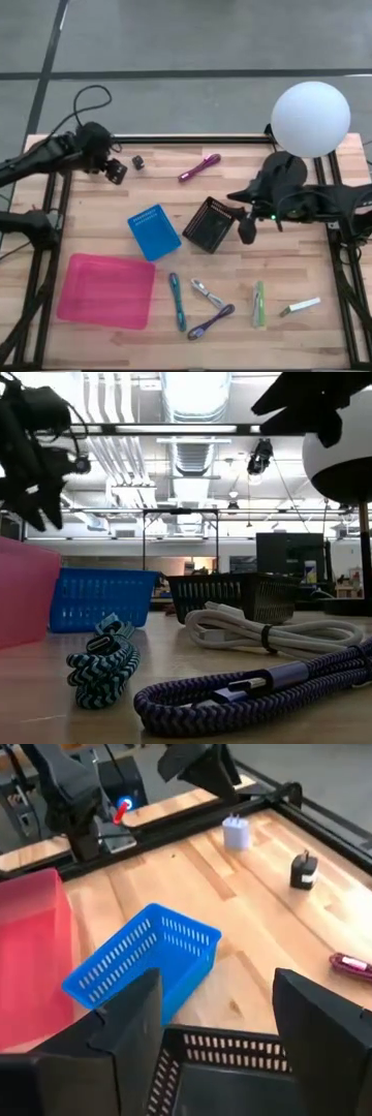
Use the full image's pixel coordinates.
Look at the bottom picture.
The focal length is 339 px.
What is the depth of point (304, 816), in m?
0.614
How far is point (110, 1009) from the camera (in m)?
0.075
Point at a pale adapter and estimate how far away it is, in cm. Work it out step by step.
Location: (236, 832)
Opposite edges: (236, 815), (236, 850)
Size in pixels = 850 - 815 = 35 px
Actual size ≈ 5.7 cm
Distance from the camera = focal length · actual size / size in pixels = 339 · 5.7 / 35 = 55.2 cm
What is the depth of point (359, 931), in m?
0.422
